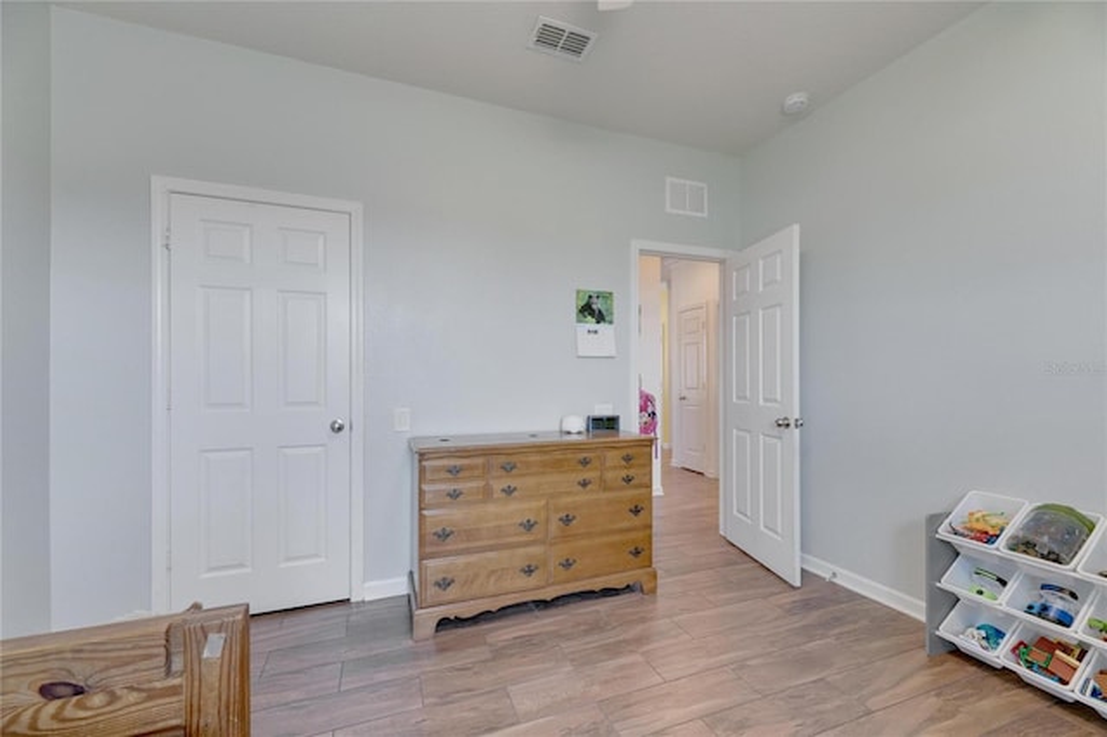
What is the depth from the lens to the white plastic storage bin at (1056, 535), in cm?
166.7
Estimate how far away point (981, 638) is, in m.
1.846
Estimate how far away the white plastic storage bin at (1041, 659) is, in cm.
168.4
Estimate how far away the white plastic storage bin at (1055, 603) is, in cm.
171.1
